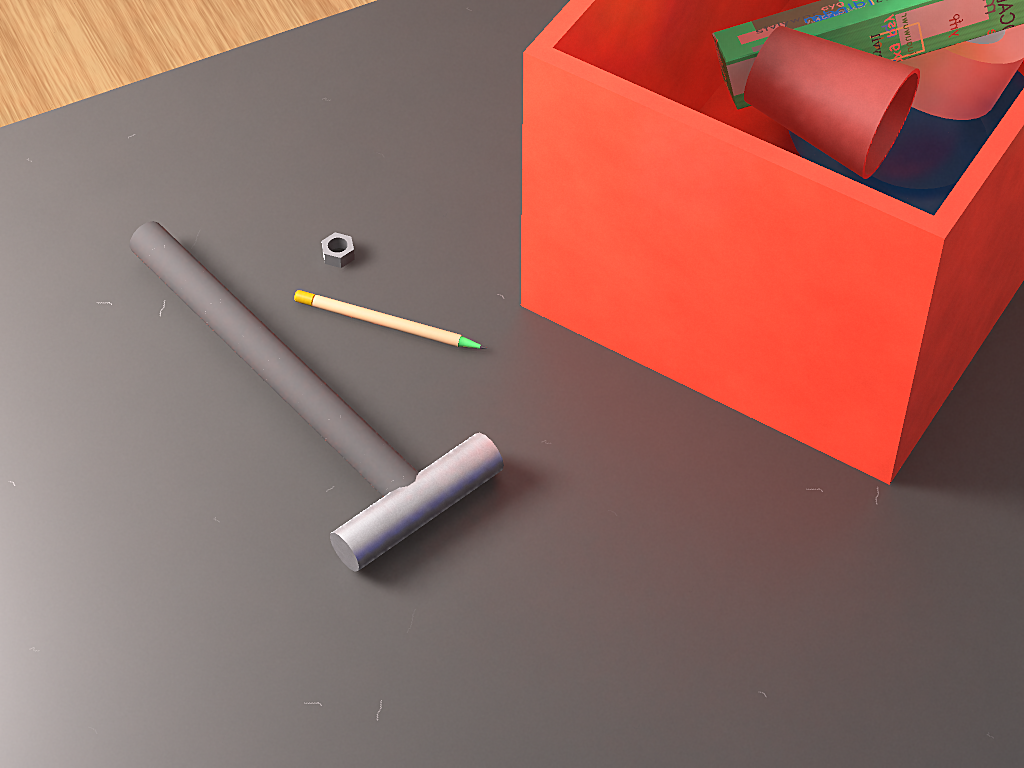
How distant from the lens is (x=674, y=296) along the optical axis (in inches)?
54.87

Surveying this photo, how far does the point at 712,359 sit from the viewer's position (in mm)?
1416

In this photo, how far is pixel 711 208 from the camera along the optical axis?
1319mm

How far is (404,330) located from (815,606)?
1.031ft

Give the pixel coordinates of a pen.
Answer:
(384, 320)

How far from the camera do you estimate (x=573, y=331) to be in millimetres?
1476

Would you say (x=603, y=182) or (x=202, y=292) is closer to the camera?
(x=603, y=182)

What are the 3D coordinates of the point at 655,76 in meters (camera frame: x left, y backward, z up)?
(-0.091, -1.486, 0.194)

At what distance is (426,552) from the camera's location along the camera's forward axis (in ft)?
4.50

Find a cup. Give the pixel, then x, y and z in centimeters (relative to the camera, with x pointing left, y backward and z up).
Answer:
[833,96], at (-18.9, -138.5, 16.9)

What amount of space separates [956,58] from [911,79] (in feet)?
0.30

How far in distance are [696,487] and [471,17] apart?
0.43 meters

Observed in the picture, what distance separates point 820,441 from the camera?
1412mm

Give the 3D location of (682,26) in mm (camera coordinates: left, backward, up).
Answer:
(-108, -1490, 226)

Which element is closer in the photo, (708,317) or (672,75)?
(708,317)

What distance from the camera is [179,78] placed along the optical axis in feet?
5.29

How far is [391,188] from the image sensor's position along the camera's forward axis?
1.55 metres

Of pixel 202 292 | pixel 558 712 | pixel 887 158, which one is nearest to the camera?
pixel 558 712

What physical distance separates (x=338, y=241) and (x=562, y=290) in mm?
159
